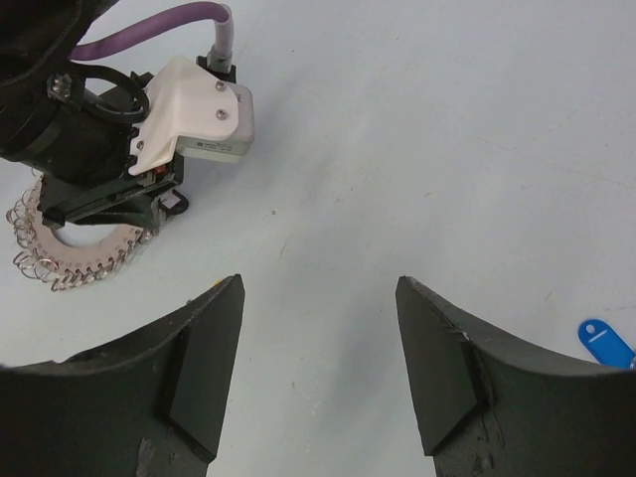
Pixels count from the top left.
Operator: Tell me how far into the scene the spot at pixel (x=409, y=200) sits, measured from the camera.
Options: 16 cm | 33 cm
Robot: 33 cm
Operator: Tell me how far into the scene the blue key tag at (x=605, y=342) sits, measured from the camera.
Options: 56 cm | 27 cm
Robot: 27 cm
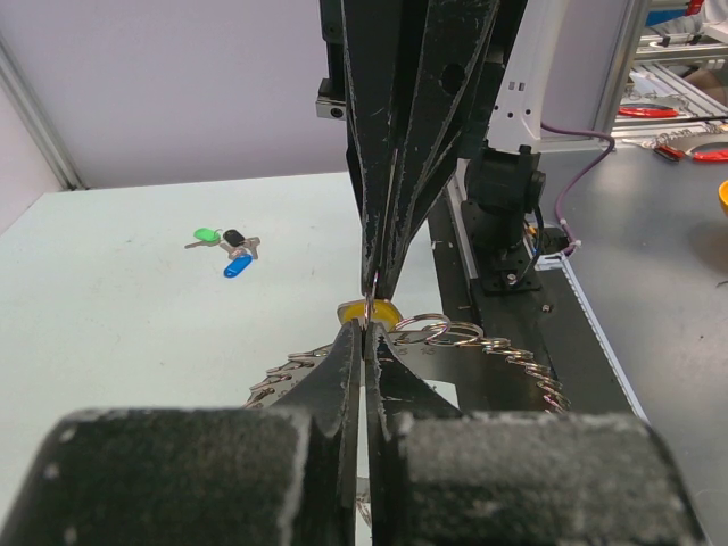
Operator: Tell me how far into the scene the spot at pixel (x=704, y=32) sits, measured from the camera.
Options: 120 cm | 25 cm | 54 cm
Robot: 120 cm
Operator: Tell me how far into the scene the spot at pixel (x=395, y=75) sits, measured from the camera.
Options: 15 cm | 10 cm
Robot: 15 cm
